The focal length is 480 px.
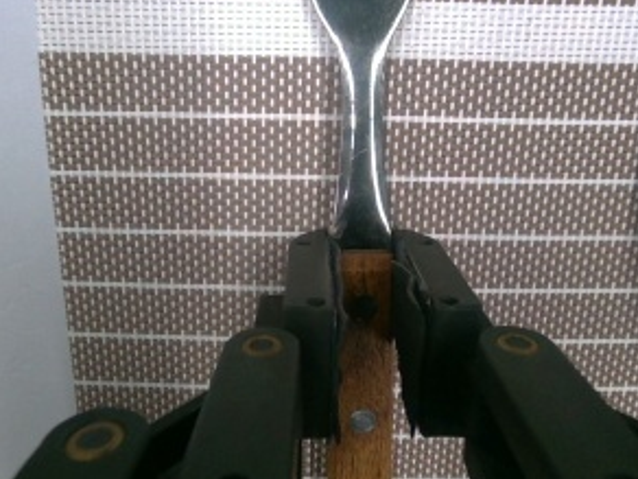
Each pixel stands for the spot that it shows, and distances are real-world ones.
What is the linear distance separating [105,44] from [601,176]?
4.33 inches

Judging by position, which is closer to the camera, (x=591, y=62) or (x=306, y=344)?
(x=306, y=344)

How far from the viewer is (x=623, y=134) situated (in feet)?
0.338

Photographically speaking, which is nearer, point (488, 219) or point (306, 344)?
point (306, 344)

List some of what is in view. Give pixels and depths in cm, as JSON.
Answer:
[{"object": "fork", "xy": [359, 132], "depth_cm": 8.9}]

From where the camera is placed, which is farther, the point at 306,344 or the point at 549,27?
the point at 549,27

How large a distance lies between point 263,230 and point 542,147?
64 millimetres

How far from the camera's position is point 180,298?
0.367ft

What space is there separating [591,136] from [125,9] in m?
0.101

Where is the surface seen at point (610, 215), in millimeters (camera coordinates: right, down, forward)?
(66, -5, 107)

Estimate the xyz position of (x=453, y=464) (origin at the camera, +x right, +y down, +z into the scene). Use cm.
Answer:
(3.6, 6.0, 12.5)

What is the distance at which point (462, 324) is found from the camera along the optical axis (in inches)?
2.87

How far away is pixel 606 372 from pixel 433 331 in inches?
2.85

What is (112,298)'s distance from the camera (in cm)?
11.2

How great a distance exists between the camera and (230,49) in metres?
0.097

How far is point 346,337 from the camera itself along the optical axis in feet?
0.292

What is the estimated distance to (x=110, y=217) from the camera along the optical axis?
0.107 m

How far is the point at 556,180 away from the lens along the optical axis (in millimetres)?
105
